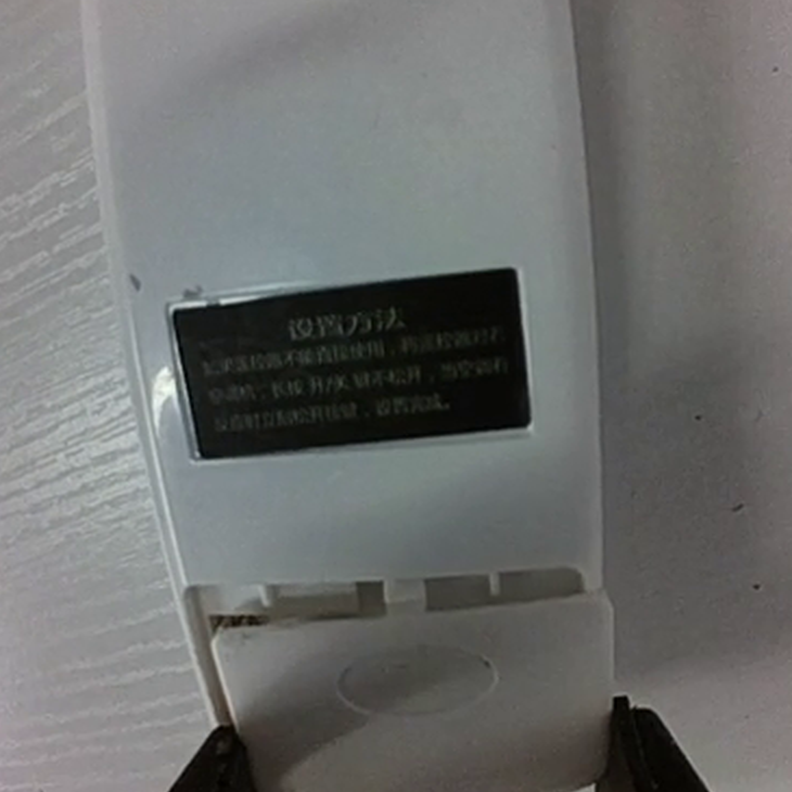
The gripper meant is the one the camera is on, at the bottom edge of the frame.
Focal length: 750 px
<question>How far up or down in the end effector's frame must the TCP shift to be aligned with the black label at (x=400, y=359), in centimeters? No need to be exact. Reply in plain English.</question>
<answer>In gripper coordinates, the vertical correction needed to align with the black label at (x=400, y=359) is 6 cm up.</answer>
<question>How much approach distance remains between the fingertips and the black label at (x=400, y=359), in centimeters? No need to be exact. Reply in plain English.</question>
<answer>Along the gripper's pointing direction, the black label at (x=400, y=359) lies ahead of the fingertips by 1 cm.</answer>
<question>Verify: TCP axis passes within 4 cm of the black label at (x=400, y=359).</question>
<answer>Nope</answer>
